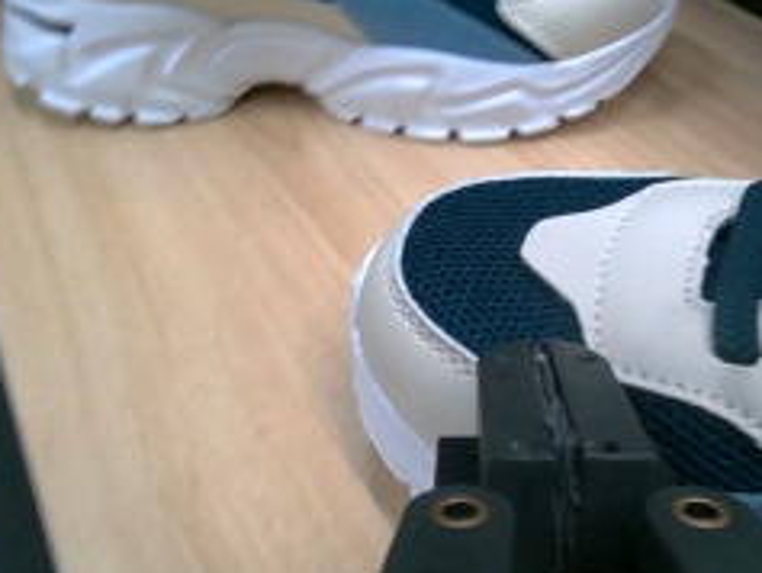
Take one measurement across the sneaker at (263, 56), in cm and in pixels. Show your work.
True size ≈ 21.2 cm
Opposite edges: (4, 56), (651, 56)
Size in pixels = 651 − 4 = 647 px
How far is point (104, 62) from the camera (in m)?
0.22
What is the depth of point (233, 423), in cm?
16.2
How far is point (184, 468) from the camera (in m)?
0.15
